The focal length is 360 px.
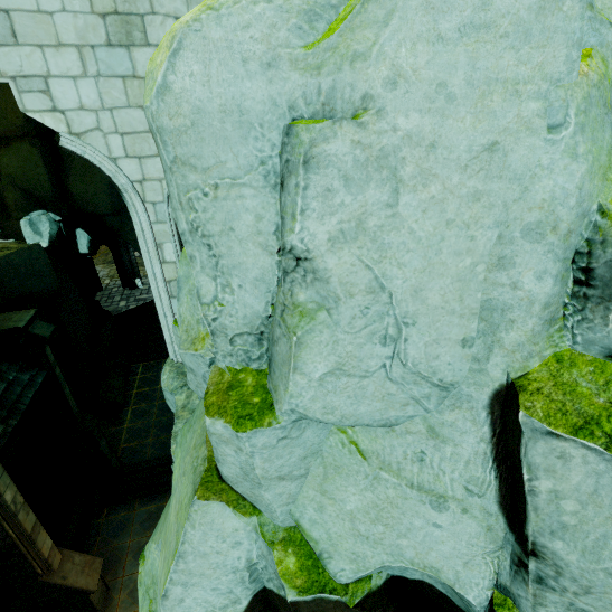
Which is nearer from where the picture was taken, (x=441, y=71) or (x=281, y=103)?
(x=441, y=71)

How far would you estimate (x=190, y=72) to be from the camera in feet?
7.27

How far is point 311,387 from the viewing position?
106 inches

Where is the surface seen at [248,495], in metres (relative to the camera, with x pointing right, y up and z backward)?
(-0.54, -1.80, -3.51)

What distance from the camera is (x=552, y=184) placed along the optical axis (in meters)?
2.02

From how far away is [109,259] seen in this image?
3231cm

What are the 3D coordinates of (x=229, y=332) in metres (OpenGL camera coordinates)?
(-0.64, -0.22, -3.07)

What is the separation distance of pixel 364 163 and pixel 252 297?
53.1 inches

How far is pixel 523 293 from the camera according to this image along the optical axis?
2.25 meters

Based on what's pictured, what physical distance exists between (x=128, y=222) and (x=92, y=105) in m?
14.5

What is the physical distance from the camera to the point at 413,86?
197cm

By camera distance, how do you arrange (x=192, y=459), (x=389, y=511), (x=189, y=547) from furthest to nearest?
(x=192, y=459) > (x=189, y=547) > (x=389, y=511)

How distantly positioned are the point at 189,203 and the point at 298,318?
3.81 ft

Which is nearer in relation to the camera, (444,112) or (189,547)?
(444,112)

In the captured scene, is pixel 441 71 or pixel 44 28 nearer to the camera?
pixel 441 71

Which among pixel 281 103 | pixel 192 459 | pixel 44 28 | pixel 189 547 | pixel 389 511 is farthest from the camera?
pixel 44 28

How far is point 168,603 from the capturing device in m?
3.90

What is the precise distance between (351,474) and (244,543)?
1343 mm

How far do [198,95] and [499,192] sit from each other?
6.51 feet

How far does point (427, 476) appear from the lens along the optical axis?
2.92m

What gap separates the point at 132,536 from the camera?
1482 centimetres

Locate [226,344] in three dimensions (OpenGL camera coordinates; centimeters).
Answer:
(-68, -32, -315)

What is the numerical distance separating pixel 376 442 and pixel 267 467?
0.95 meters
